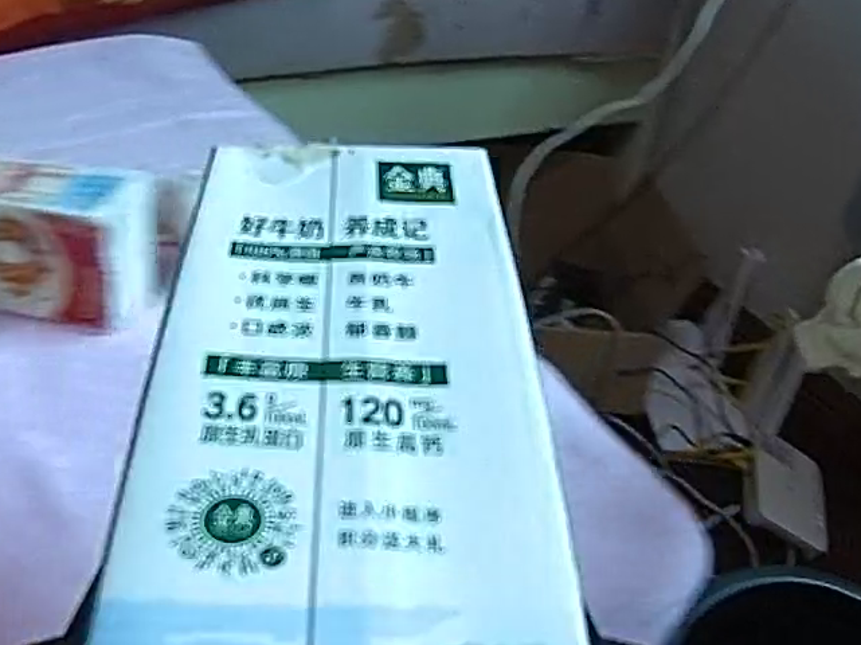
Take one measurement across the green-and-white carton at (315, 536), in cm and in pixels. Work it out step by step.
Real span ≈ 5.2 cm
Endpoints: (111, 534), (568, 540)
Span in the image = sqrt((568 - 111)^2 + (540 - 534)^2) = 457 px
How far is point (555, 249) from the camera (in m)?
1.08
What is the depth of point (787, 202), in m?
0.91
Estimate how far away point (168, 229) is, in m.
0.31
